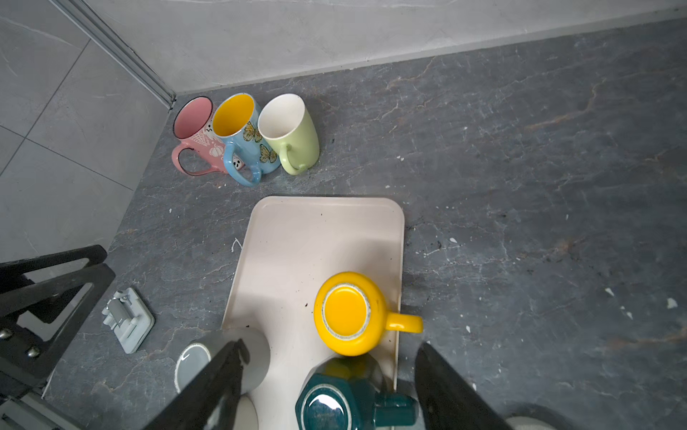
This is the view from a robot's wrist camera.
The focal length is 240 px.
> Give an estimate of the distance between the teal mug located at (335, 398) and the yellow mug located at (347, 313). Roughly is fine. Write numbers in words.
seven centimetres
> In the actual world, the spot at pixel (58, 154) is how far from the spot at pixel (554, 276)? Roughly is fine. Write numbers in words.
ninety-two centimetres
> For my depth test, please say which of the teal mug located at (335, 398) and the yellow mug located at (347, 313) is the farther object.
the yellow mug
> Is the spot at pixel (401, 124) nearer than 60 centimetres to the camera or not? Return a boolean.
true
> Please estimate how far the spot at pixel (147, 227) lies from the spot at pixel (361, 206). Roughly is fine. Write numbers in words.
forty-eight centimetres
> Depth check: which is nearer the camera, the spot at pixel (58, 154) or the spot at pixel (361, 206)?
the spot at pixel (361, 206)
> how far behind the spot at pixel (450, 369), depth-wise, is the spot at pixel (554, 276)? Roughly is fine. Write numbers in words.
twenty-one centimetres
